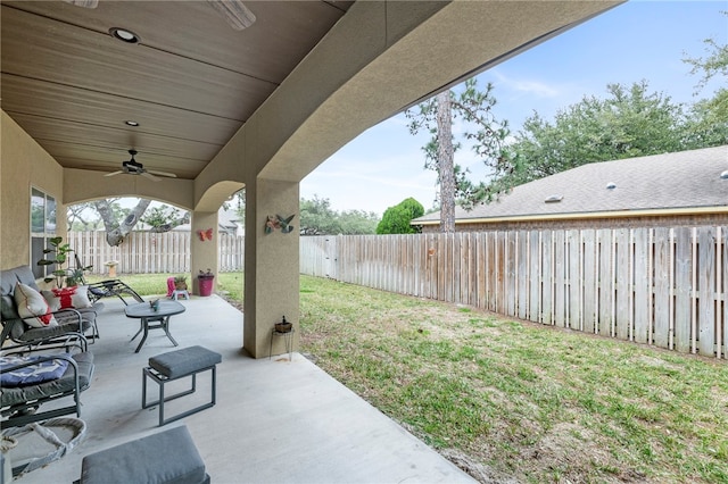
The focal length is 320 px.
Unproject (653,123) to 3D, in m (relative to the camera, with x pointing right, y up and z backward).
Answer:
(12.77, 5.25, -14.21)

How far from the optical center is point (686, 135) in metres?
13.4

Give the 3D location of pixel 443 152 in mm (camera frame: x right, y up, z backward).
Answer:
(2092, 2363, -8523)

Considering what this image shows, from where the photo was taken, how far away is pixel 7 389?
7.02ft

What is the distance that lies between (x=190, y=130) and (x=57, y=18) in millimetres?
2359

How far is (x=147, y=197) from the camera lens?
8.01m

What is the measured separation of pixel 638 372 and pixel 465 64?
3863 mm

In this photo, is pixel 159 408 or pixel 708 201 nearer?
pixel 159 408

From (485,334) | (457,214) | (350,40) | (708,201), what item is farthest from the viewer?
(457,214)

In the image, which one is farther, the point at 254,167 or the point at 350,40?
the point at 254,167

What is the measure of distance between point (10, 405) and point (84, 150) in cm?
540

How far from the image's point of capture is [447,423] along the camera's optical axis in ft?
8.70

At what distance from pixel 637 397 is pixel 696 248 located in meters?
2.46

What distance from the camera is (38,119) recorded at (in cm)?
436

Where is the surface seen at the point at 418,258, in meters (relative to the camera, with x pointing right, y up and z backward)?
(1.39, -0.42, -8.29)

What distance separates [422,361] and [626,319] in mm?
3208

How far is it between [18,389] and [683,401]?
5.34 metres

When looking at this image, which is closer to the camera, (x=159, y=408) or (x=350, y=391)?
(x=159, y=408)

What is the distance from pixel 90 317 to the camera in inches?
164

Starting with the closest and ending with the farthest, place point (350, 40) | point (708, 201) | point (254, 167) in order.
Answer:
point (350, 40) < point (254, 167) < point (708, 201)

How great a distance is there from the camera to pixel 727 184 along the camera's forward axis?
639cm

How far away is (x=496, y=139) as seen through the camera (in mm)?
8297

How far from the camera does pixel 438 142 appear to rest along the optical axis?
343 inches
